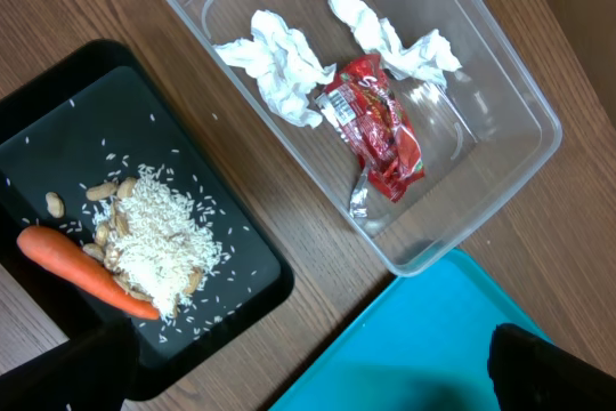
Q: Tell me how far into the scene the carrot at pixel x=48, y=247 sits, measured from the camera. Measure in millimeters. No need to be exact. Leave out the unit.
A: 309
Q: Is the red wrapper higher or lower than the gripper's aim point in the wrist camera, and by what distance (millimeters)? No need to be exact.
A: 3 up
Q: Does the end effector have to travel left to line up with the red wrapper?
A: no
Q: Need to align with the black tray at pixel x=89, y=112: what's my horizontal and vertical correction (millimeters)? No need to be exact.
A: 204 to the left, 3 up
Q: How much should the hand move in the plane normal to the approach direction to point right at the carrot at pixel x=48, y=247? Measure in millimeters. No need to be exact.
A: 225 to the left, 94 down
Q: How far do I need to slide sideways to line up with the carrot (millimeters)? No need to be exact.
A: 225 to the left
